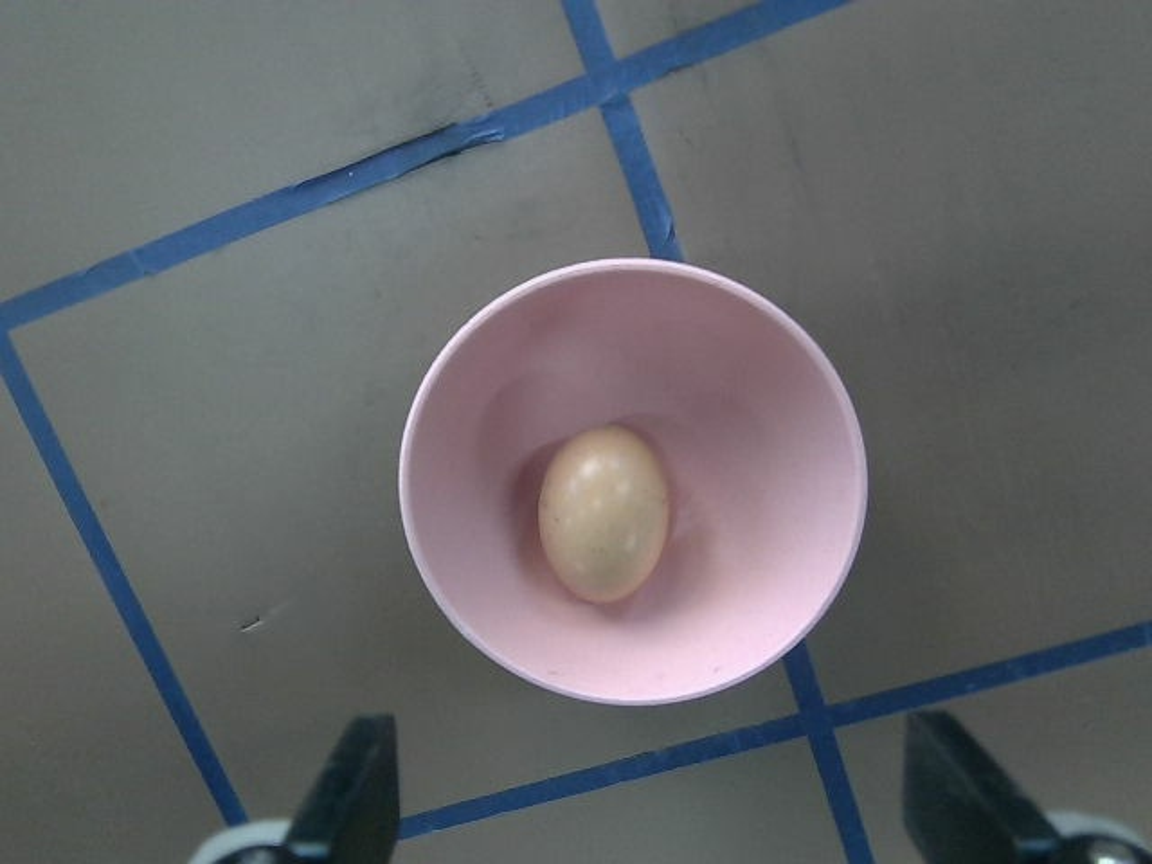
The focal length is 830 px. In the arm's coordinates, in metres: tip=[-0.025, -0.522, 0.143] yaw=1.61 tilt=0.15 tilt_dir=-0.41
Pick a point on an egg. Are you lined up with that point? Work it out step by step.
Egg: at (605, 513)
Spot straight below the gripper: (641, 538)
Gap right in the image ≈ -0.012 m
Gap up in the image ≈ 0.008 m
Image right, in the arm's axes = (cos(yaw), sin(yaw)) = (cos(1.61), sin(1.61)) = (-0.039, 0.999)
Image up, in the arm's axes = (-sin(yaw), cos(yaw)) = (-0.999, -0.039)
Move = gap right * image right + gap up * image up = -0.012 * (-0.039, 0.999) + 0.008 * (-0.999, -0.039) = (-0.008, -0.012) m
Goal = tip + move = (-0.025, -0.522) + (-0.008, -0.012) = (-0.033, -0.534) m
Distance to move = sqrt((-0.008)^2 + (-0.012)^2) = 0.014 m
Lined up (within 0.02 m)? 0.014 < 0.02, so yes
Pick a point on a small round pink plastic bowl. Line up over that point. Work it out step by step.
Small round pink plastic bowl: at (666, 350)
Spot straight below the gripper: (641, 538)
Gap right in the image ≈ 0.008 m
Gap up in the image ≈ 0.057 m
Image right, in the arm's axes = (cos(yaw), sin(yaw)) = (cos(1.61), sin(1.61)) = (-0.039, 0.999)
Image up, in the arm's axes = (-sin(yaw), cos(yaw)) = (-0.999, -0.039)
Move = gap right * image right + gap up * image up = 0.008 * (-0.039, 0.999) + 0.057 * (-0.999, -0.039) = (-0.057, 0.006) m
Goal = tip + move = (-0.025, -0.522) + (-0.057, 0.006) = (-0.082, -0.516) m
Distance to move = sqrt((-0.057)^2 + 0.006^2) = 0.057 m
Lined up to begin with (within 0.02 m)? 0.057 >= 0.02, so no
